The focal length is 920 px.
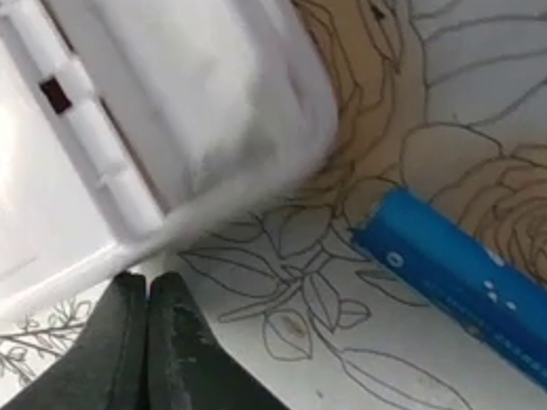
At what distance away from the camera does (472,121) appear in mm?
119

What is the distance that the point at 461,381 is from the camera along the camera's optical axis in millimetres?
133

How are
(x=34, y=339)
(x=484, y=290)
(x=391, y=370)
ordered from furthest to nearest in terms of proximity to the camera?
1. (x=34, y=339)
2. (x=391, y=370)
3. (x=484, y=290)

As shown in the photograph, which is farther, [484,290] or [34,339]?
[34,339]

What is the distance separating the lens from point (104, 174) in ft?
0.42

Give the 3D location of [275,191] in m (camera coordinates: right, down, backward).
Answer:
(0.000, -0.002, -0.124)

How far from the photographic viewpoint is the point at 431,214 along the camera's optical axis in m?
0.12

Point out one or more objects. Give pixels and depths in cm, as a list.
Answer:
- slim blue cylindrical battery [516, 315]: 11.6 cm

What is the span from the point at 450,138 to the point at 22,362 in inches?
3.93

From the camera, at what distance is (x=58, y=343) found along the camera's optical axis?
170 mm

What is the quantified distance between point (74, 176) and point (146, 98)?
1.5 centimetres

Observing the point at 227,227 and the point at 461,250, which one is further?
the point at 227,227

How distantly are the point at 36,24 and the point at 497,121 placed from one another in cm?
6.2

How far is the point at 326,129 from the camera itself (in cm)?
12.2

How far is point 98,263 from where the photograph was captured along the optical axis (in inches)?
5.21

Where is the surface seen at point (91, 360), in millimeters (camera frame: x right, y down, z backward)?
(-21, 18, -102)

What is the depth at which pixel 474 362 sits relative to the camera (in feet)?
0.43

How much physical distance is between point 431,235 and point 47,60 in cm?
5.7
